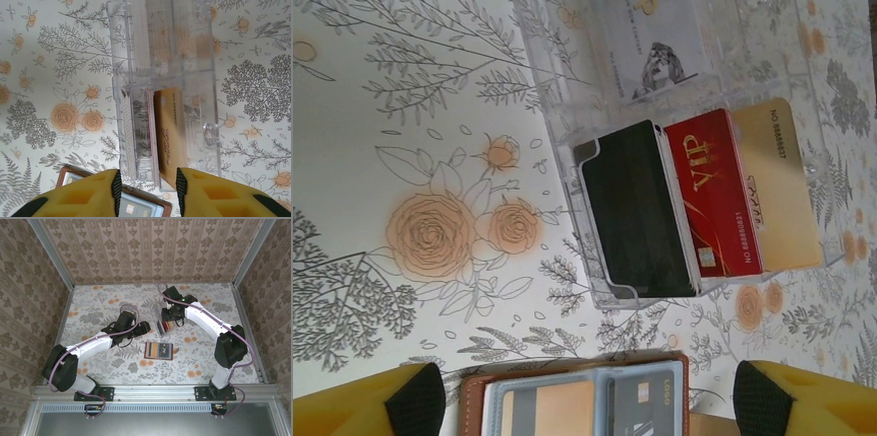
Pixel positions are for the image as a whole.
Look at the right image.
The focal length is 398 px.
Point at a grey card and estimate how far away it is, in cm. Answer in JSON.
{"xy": [643, 433], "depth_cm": 23.2}
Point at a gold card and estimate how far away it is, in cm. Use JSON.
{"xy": [775, 184], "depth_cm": 20.2}
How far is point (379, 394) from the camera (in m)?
0.07
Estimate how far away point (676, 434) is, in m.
0.25
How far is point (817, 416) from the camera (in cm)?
6.4
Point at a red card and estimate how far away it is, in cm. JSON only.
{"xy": [714, 190], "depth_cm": 20.7}
